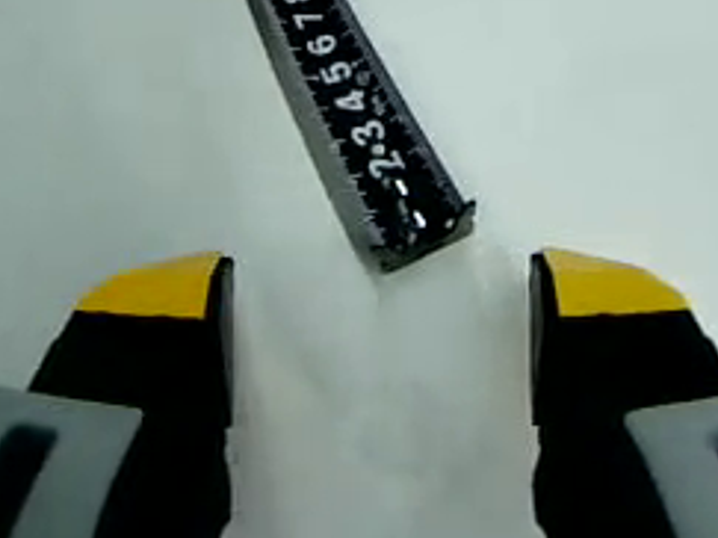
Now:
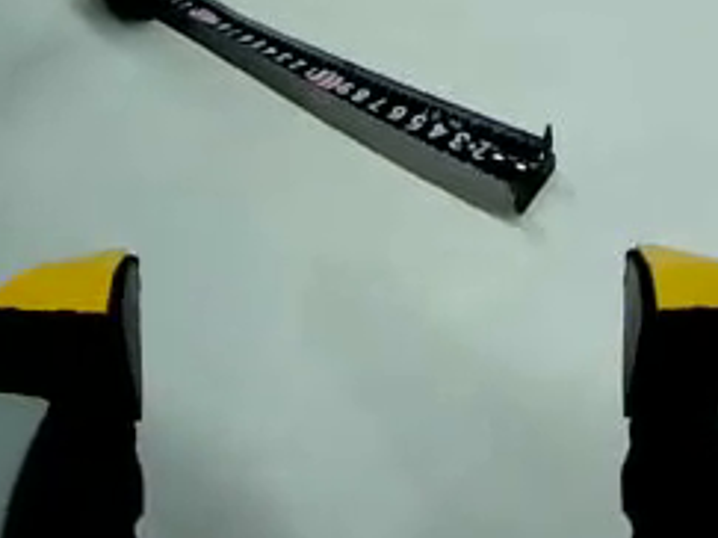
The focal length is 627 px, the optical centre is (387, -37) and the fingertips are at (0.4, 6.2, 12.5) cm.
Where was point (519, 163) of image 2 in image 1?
[416, 213]
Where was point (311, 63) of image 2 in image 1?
out of view
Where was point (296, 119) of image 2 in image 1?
out of view
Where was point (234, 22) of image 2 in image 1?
out of view
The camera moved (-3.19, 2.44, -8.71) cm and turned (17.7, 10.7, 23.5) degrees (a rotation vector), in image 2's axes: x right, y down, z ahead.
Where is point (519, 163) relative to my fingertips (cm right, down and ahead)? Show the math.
Same point in image 1: (416, 213)
Lens distortion: large, but it has little effect on this depth
With the camera's turn undone = (416, 213) rotated by (-17.7, -10.7, -23.5) degrees = (456, 454)
Disparity in y = 454 - 163 = 291 px
Pixels from centre = 454 - (-37) = 491 px
Depth = (focal length × move down - pixels from centre × move ahead) / disparity = (627 × 2.44 - 491 × (-8.71)) / 291 = (1529.88 - (-4276.61)) / 291 = 5806.49 / 291 = 20.0 cm
Right of the camera ≈ 4.5 cm
Down from the camera ≈ 6.7 cm
From the fingertips = (right, down, depth) - fingertips = (4.5, 6.7, 20.0) - (0.4, 6.2, 12.5) = (4.1, 0.5, 7.5) cm
If I closed now, would that point be between the fingertips? no
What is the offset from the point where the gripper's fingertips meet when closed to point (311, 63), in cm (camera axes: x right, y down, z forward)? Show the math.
Same point in image 1: out of view, so can't triangulate
Estimated depth ≈ 27.8 cm
Right of the camera = (x - centre x) × depth / focal length = (311 - 387) × 27.8 / 627 = -3.4 cm
Down from the camera = (y - centre y) × depth / focal length = (63 - (-37)) × 27.8 / 627 = 4.4 cm
From the fingertips = (right, down, depth) - fingertips = (-3.4, 4.4, 27.8) - (0.4, 6.2, 12.5) = (-3.8, -1.8, 15.3) cm
If I closed now, would that point be between the fingertips? no
